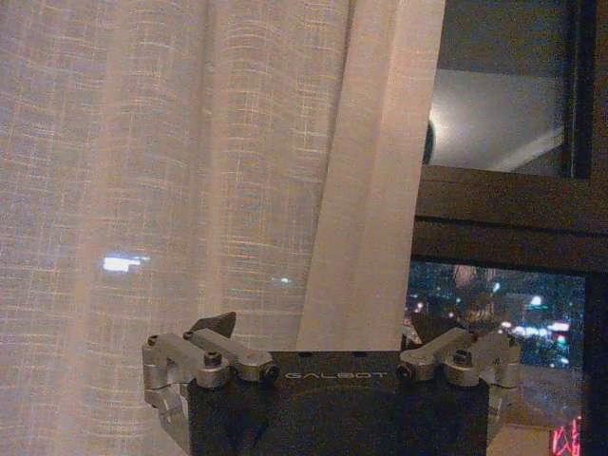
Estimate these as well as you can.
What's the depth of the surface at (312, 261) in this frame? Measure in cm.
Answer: I'd estimate 33.9 centimetres.
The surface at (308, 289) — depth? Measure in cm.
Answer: About 33.1 centimetres.
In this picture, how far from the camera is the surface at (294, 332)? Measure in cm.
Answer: Its depth is about 33.8 centimetres.
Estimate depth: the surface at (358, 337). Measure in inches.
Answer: About 12.7 inches from the camera.
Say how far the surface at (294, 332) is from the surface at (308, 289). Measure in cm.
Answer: Around 4.3 centimetres.
